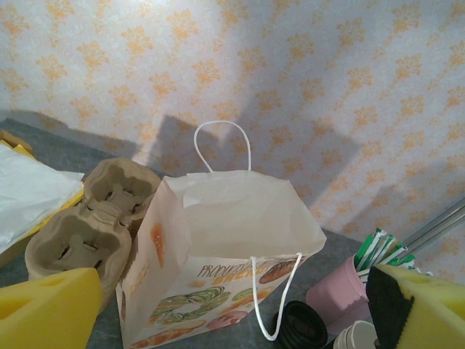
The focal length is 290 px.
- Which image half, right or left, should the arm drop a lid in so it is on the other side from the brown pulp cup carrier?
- Right.
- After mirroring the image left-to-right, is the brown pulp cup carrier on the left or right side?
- Right.
